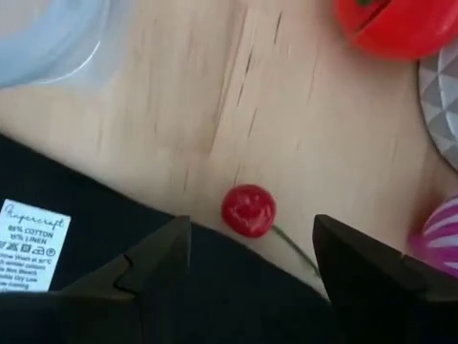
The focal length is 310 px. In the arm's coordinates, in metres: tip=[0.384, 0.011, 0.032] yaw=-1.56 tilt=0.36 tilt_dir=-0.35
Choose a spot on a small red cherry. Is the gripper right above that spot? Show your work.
Small red cherry: pixel (249, 210)
Where the gripper would land: (244, 217)
Gap right in the image: about 0.002 m
Gap up in the image: about 0.002 m
Image right, in the arm's axes = (cos(yaw), sin(yaw)) = (cos(-1.56), sin(-1.56)) = (0.011, -1.000)
Image up, in the arm's axes = (-sin(yaw), cos(yaw)) = (1.000, 0.011)
Move = gap right * image right + gap up * image up = 0.002 * (0.011, -1.000) + 0.002 * (1.000, 0.011) = (0.002, -0.002) m
Target = tip + move = (0.384, 0.011) + (0.002, -0.002) = (0.386, 0.009) m
Length of the move = sqrt(0.002^2 + (-0.002)^2) = 0.003 m
Lined up (within 0.02 m)? 0.003 < 0.02, so yes
